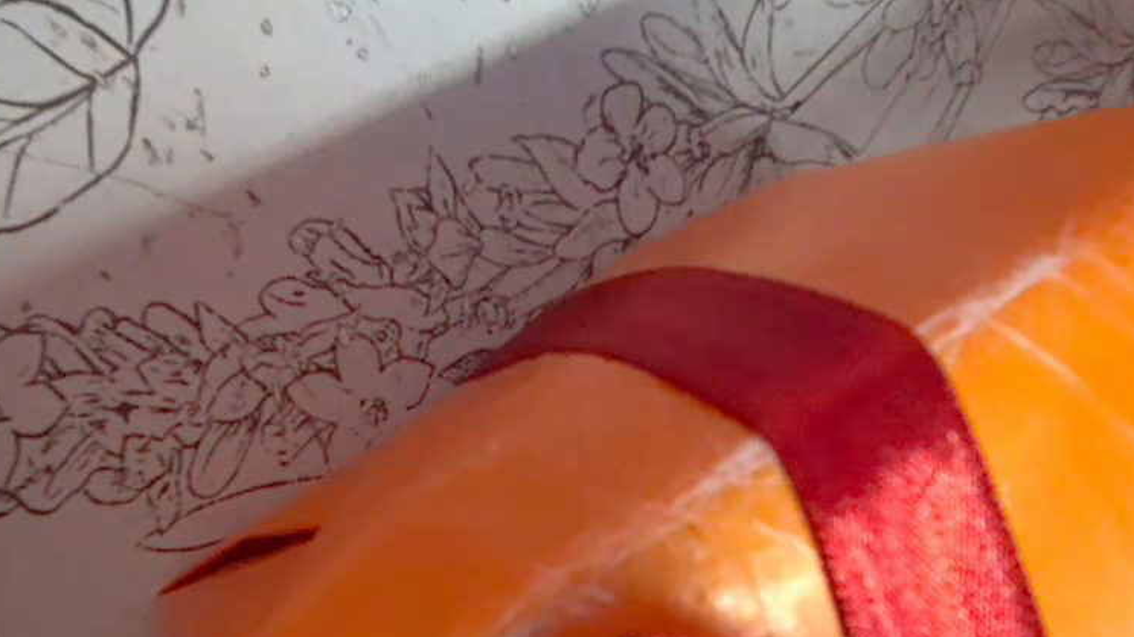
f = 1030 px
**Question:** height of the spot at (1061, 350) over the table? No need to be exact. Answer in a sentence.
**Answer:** The spot at (1061, 350) is 3 inches above the table.

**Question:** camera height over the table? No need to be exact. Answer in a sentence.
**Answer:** The camera is 6 inches above the table.

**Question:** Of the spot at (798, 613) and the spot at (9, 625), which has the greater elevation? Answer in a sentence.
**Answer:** The one that's higher is the spot at (798, 613).

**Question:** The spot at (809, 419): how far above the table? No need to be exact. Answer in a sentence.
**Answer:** Measured up from the table, the spot at (809, 419) is at 3 inches.

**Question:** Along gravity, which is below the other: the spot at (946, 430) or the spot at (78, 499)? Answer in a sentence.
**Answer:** Of the spot at (946, 430) and the spot at (78, 499), the spot at (78, 499) is lower.

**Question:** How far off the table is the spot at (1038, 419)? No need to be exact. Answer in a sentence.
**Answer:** The spot at (1038, 419) is 3 inches above the table.

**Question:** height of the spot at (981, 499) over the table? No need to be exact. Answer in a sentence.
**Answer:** Measured up from the table, the spot at (981, 499) is at 3 inches.

